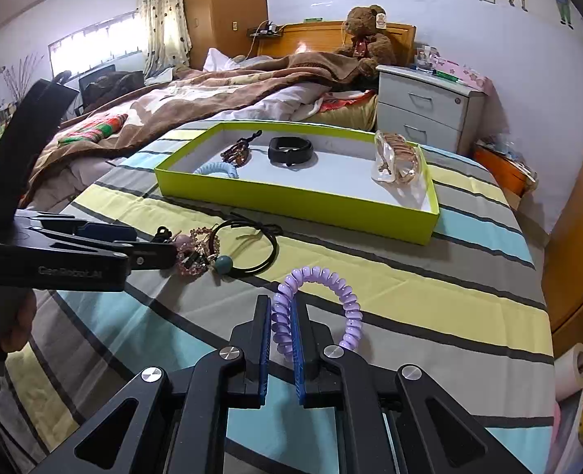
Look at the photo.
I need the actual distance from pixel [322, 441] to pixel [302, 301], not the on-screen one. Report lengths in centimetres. 7.6 centimetres
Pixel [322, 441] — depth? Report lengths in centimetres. 9.5 centimetres
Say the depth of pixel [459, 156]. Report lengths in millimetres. 333 millimetres
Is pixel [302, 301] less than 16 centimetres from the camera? yep
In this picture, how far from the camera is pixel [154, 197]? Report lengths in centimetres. 25.3 centimetres
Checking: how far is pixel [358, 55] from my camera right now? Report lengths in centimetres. 95.5 centimetres
